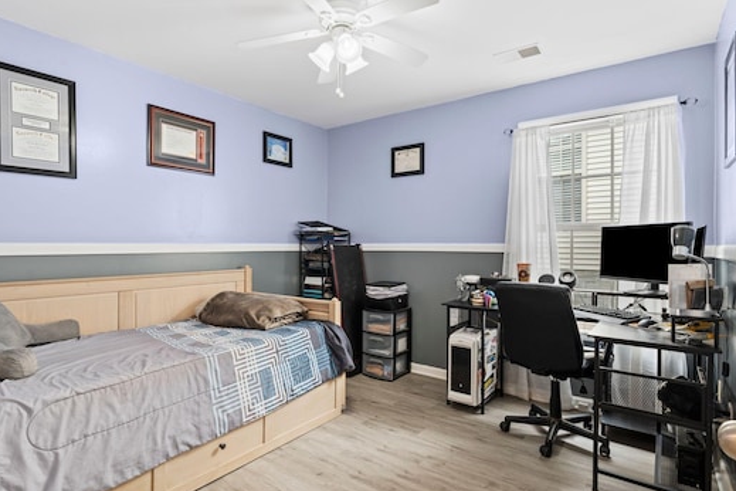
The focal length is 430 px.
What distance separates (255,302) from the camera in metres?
2.92

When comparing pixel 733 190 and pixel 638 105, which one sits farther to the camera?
pixel 638 105

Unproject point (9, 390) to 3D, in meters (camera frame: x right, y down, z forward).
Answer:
(-1.34, 0.54, 1.54)

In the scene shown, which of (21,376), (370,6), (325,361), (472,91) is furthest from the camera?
(472,91)

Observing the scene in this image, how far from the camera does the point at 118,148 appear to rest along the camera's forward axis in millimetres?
2851

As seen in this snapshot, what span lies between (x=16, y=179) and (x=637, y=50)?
3869 millimetres

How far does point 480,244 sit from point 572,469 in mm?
1805

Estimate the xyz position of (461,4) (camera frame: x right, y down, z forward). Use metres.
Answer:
(0.49, -1.26, 2.28)

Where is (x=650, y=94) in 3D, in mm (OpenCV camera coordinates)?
(1880, -1005, 2935)

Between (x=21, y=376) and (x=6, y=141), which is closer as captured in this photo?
(x=21, y=376)

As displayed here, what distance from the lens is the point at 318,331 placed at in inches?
113

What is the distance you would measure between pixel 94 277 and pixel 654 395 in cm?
354

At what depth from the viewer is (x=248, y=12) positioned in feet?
7.60

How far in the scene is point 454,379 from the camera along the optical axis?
3128mm

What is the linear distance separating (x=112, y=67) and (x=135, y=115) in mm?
318

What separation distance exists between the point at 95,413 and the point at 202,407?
50 centimetres

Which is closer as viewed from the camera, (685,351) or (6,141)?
(685,351)

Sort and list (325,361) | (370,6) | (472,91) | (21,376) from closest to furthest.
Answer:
(21,376) → (370,6) → (325,361) → (472,91)

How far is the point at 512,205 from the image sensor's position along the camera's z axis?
338 cm

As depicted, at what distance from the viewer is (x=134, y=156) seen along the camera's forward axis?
2.94 m

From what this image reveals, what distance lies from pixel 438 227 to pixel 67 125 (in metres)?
2.85

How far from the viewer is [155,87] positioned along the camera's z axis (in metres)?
3.06

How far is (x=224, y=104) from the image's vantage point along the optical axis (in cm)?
356
